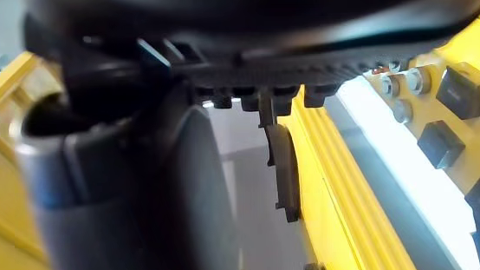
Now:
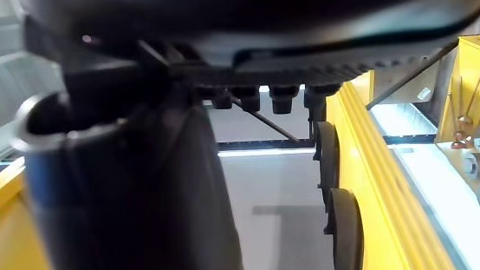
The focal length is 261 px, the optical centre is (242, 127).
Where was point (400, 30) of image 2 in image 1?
on the gripper
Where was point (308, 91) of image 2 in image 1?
on the gripper
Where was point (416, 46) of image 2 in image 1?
on the gripper
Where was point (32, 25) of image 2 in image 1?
on the gripper
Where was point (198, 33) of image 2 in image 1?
on the gripper
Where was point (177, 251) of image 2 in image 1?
on the gripper
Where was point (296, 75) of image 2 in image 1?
on the gripper
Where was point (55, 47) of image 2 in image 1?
on the gripper
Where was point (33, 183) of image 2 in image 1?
on the gripper
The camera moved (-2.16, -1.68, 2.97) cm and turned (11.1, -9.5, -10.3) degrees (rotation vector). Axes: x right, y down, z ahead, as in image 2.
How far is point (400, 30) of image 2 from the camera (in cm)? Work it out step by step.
In image 1: it moves with the camera, so can't triangulate
Depth: about 5.8 cm
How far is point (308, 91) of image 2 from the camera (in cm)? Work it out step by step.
In image 1: it moves with the camera, so can't triangulate
Depth: about 11.6 cm
